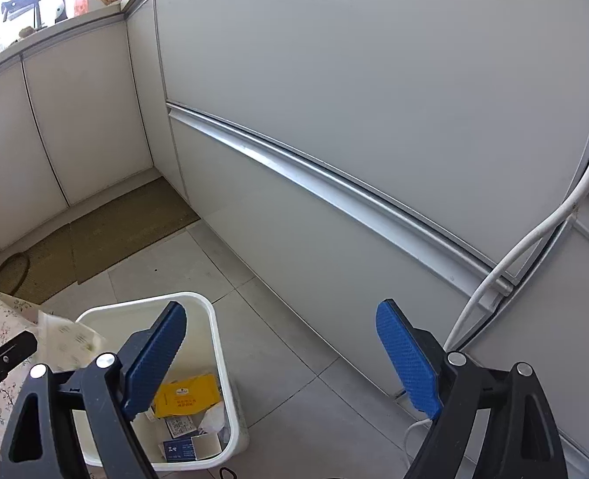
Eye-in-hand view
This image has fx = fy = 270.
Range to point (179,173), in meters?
In this image, the depth of point (179,173) is roughly 0.695 meters.
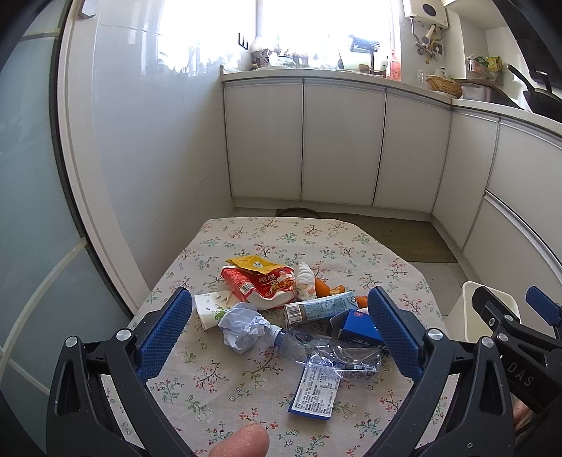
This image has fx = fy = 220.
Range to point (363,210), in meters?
In this image, the depth of point (363,210) is roughly 1.155 meters.
